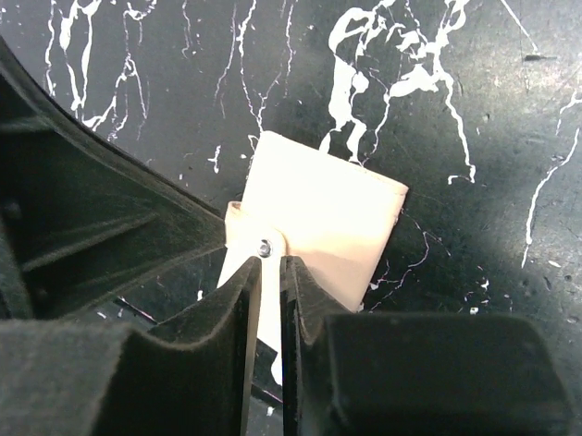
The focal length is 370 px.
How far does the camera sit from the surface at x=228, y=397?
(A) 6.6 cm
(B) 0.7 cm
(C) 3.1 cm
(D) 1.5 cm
A
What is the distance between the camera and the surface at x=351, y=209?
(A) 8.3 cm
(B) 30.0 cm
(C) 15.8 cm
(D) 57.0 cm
C
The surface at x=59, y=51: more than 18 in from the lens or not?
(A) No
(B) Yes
A
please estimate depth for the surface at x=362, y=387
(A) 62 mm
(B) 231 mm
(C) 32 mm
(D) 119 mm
C
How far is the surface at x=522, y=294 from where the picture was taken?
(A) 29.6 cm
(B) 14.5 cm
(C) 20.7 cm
B
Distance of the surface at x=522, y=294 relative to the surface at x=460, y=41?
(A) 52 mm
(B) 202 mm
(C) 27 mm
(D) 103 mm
D
